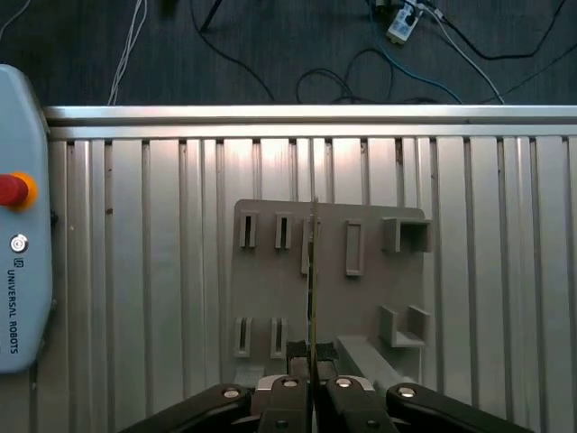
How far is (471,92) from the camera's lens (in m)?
1.285

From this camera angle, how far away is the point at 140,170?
38.3 centimetres

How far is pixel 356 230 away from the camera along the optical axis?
0.378m

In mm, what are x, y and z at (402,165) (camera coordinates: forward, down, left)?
(404, -64, -131)

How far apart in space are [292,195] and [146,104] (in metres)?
1.032

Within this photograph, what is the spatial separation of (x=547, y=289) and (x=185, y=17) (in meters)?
1.320

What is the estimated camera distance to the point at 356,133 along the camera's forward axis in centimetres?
39.8

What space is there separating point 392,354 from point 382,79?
1.116m

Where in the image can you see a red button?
(12, 190)

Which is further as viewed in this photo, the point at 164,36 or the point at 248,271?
the point at 164,36

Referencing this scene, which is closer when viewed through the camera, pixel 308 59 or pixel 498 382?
pixel 498 382

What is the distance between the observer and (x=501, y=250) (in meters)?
0.404

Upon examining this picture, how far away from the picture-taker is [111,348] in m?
0.375

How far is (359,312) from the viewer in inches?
15.14

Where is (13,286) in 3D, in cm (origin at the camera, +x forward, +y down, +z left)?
(33.4, 6.1, 25.8)

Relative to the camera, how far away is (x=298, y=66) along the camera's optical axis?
1.249m

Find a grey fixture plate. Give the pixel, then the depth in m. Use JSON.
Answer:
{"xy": [379, 280], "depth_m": 0.387}

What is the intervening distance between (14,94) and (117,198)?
0.133 meters

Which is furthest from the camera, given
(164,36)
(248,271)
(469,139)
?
(164,36)
